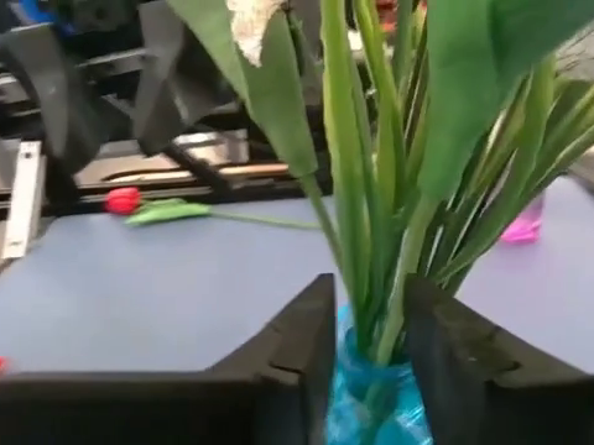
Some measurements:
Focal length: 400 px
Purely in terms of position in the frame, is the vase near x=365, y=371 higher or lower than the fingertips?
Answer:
lower
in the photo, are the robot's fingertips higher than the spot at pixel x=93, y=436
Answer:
yes
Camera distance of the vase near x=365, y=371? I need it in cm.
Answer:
13.5
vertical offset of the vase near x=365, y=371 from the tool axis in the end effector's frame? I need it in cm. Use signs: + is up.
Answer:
-3.8
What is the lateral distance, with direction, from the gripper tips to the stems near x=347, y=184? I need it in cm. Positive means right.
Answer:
-0.7
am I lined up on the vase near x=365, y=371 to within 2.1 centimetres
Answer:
no
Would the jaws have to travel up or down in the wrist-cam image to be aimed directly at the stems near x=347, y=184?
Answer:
up
